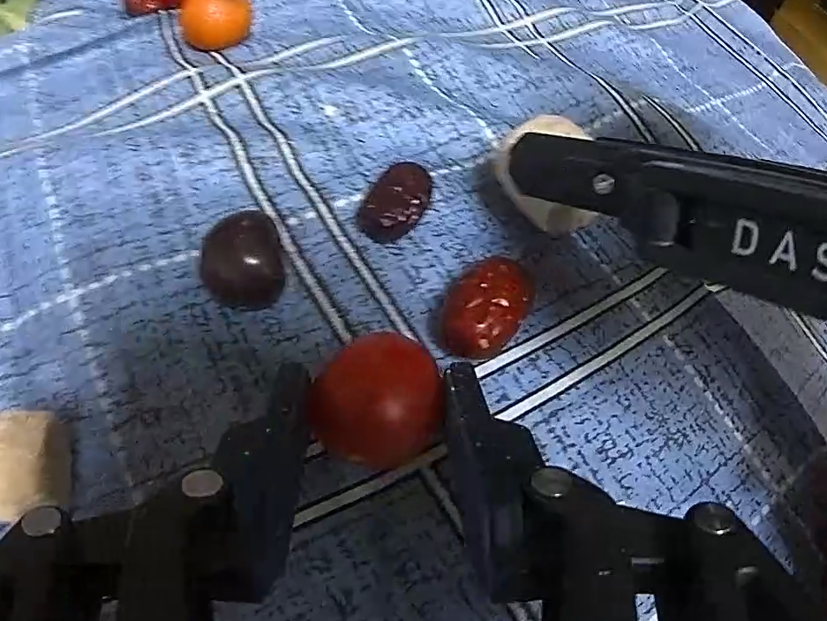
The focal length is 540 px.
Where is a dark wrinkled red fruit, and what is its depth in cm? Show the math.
Position in the image: (490, 302)
Endpoints: (450, 288), (518, 327)
Size in the image = √((518 - 450)² + (327 - 288)²) = 78 px
True size ≈ 2.1 cm
Distance from the camera = focal length · true size / size in the image = 540 · 2.1 / 78 = 14.5 cm
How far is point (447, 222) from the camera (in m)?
0.18
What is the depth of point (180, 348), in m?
0.14
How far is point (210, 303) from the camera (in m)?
0.15
